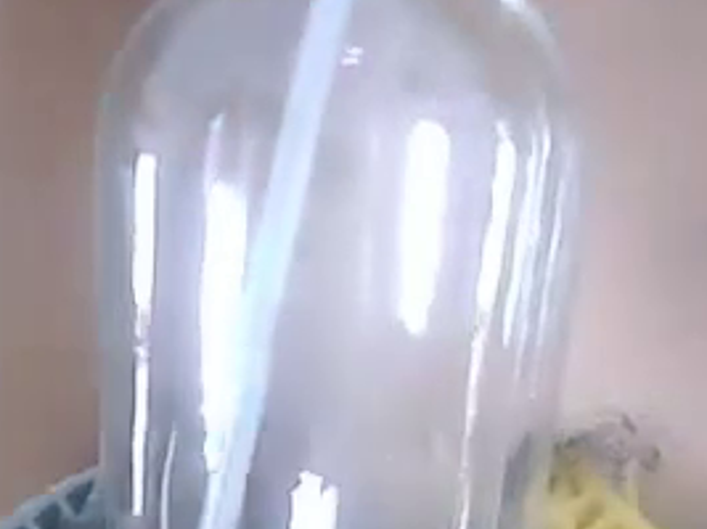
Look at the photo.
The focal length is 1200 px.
Q: Estimate how far the spot at 639,223 lies from the spot at 692,64 in the physical scene.
A: 2.5 centimeters
Q: how far between the spot at 602,191 and the spot at 570,19
[a] 1.5 centimeters
[b] 0.5 centimeters
[c] 2.7 centimeters
[d] 0.9 centimeters
A: [c]
Q: How far away does the spot at 639,223 sit from the point where this was shot?
[a] 19.0 centimeters
[b] 38.9 centimeters
A: [a]
Q: Camera distance of the spot at 570,19?
[a] 9.1 centimeters
[b] 19.3 centimeters
A: [b]
